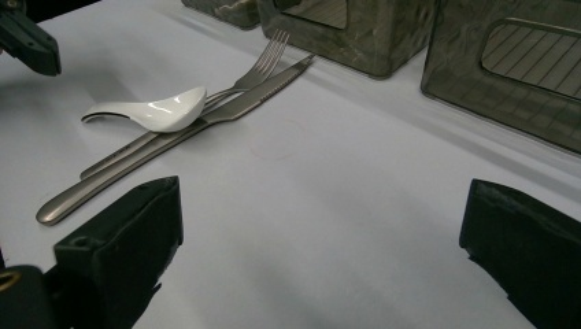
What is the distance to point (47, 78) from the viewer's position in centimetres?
31.4

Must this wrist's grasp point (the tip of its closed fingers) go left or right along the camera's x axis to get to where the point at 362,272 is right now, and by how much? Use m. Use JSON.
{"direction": "right", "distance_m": 0.025}

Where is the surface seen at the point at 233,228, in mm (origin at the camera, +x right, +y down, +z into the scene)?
(-31, 36, 165)

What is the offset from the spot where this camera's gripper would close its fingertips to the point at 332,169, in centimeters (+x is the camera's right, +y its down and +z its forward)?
(1.7, -0.3, 7.0)

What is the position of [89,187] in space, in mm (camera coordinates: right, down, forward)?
(-132, 15, 195)

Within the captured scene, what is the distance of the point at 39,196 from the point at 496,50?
35.5cm

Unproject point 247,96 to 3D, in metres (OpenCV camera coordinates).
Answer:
(-0.034, -0.054, 0.237)

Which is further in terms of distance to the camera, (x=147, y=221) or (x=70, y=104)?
(x=70, y=104)

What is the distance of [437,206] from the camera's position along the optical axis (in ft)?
0.508

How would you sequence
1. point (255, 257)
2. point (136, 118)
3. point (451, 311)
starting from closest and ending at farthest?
point (451, 311) < point (255, 257) < point (136, 118)

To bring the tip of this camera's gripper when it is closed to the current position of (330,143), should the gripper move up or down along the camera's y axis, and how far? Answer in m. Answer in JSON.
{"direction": "up", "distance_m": 0.020}

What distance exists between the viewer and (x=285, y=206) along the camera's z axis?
0.170 m

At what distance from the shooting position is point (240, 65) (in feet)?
0.911

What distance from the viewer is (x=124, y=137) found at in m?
0.232

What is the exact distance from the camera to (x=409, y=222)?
15.1 cm

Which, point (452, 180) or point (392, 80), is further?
point (392, 80)

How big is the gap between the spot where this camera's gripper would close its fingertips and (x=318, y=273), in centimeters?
5.5

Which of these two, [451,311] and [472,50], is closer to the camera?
[451,311]

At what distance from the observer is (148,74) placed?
0.292m

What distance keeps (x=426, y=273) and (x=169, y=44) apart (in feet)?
1.085

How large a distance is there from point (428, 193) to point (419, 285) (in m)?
0.051

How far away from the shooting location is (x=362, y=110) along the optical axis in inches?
8.35

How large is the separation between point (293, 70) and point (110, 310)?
0.224m

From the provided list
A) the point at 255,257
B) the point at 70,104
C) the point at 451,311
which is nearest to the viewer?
the point at 451,311

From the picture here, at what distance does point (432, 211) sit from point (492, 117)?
83 mm

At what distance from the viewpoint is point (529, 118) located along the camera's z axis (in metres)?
0.171

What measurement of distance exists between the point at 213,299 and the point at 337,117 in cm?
14.0
